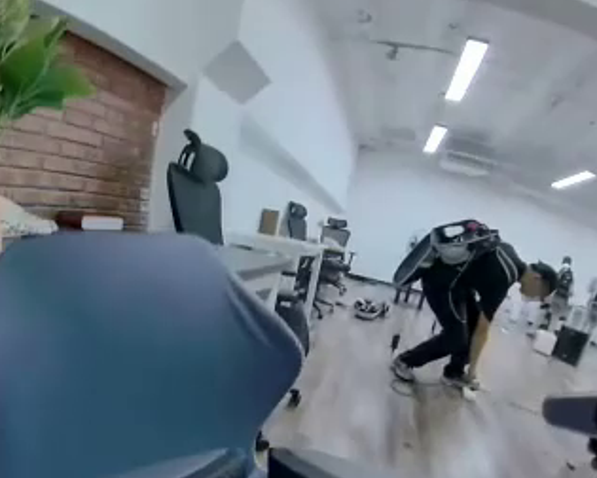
Depth-wise, which is further back, the spot at <429, 73> or the spot at <192, 101>?
The spot at <429, 73>

What's the distance to the spot at <97, 406> from the camera position? Don't use digits.
Fifteen centimetres

What's the camera's distance to the spot at <277, 203>? Don't use digits.
Two hundred eighty-seven centimetres

What depth would a depth sensor at the camera report for the spot at <334, 71>? Don't use digits.
Three hundred fifty-five centimetres

Using depth, how far is the spot at <334, 71> from the spot at <378, 55>? Don't use digits.
Fifty-eight centimetres

Any idea how far the spot at <192, 101> is from the spot at <97, 406>? Don't use digits.
One hundred thirty-six centimetres

More than 700 centimetres between the camera and the spot at <328, 93>?
No

